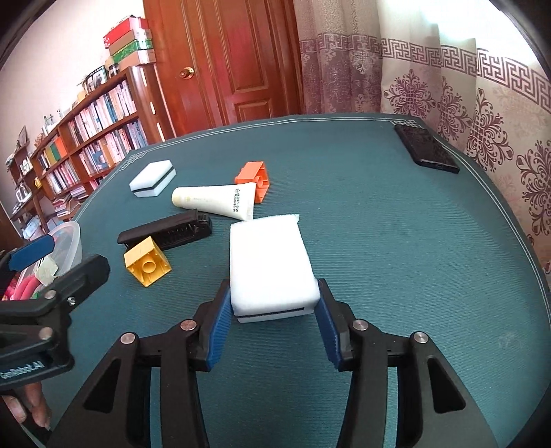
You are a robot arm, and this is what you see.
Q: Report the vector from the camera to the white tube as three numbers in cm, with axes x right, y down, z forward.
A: (-3.5, -2.7, 19.5)
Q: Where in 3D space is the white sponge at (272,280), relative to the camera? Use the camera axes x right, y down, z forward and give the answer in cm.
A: (0.0, 2.6, 10.6)
